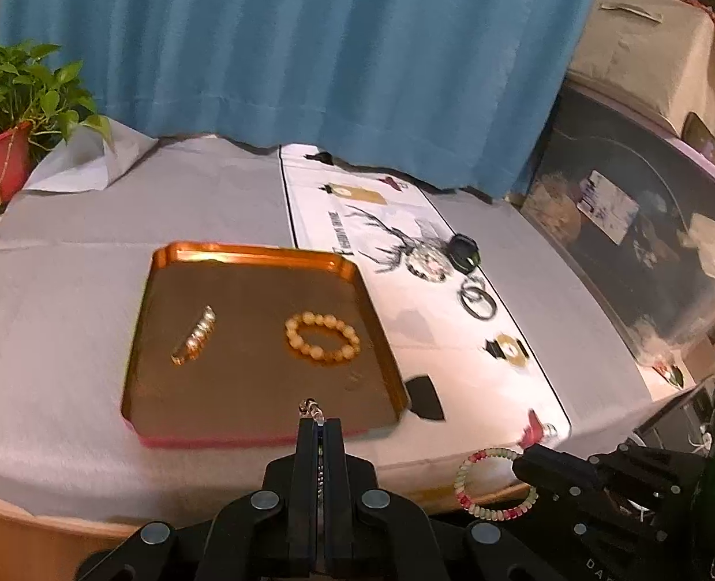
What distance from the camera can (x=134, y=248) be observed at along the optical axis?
392 millimetres

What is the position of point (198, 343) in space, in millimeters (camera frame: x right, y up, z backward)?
(-152, -49, -313)

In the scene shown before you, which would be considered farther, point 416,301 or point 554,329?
point 554,329

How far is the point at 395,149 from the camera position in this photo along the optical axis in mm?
750

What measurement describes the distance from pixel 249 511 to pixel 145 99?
0.761m

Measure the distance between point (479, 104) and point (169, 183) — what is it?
2.108ft

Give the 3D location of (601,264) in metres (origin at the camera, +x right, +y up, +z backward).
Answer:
(0.572, 0.081, -0.693)

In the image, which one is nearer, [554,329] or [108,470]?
[108,470]

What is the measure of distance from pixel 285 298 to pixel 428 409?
0.652 ft

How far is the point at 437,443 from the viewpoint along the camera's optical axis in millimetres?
313

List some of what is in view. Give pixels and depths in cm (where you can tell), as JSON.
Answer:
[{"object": "orange tray", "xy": [259, 260], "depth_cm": 43.4}, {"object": "pink-green bead bracelet", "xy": [493, 485]}, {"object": "clear storage box", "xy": [658, 245]}, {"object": "yellow bead bracelet", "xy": [321, 338]}, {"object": "pearl hair clip", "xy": [194, 336], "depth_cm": 31.4}]

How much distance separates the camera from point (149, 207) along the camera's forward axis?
0.467 metres

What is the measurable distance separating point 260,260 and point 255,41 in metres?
0.481

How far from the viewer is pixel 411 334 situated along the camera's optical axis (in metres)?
0.418

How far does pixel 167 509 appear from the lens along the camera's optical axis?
0.747 feet

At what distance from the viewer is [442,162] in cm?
76.1

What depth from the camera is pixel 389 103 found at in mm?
668

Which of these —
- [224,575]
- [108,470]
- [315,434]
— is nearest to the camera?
[224,575]
